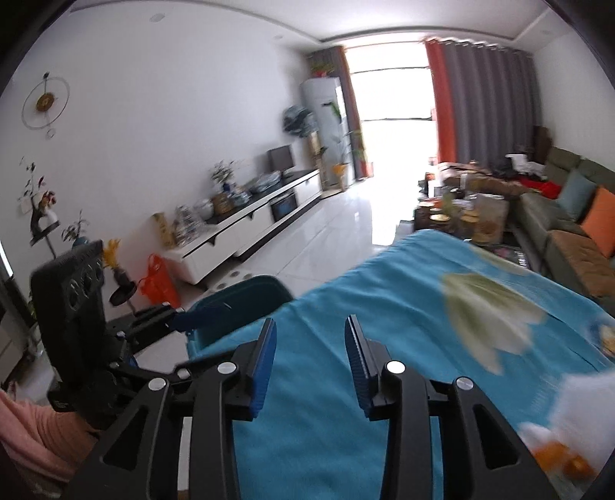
The camera sees the white TV cabinet at pixel column 246, row 227 at a depth of 6 feet.
The straight-line distance between the orange bag at pixel column 158, row 281 and the pale green wrapper at pixel column 488, row 308 is 6 feet.
The segment joining the white TV cabinet at pixel column 246, row 227 and the bin at pixel column 246, row 300 has a length of 5 feet.
The photo places the orange bag at pixel column 158, row 281 at a depth of 5 feet.
The distance between the camera and the spot at pixel column 173, row 301 comes out to 5 feet.
In terms of distance to the camera, between the spot at pixel column 404, row 112 and the pale green wrapper at pixel column 488, row 308 the larger belongs to the spot at pixel column 404, row 112.
Taking depth into account, the spot at pixel column 490, row 272 and the spot at pixel column 173, row 301 are 6 feet apart.
The bin at pixel column 246, row 300 is farther from the camera than the spot at pixel column 325, row 411 by 1 foot.
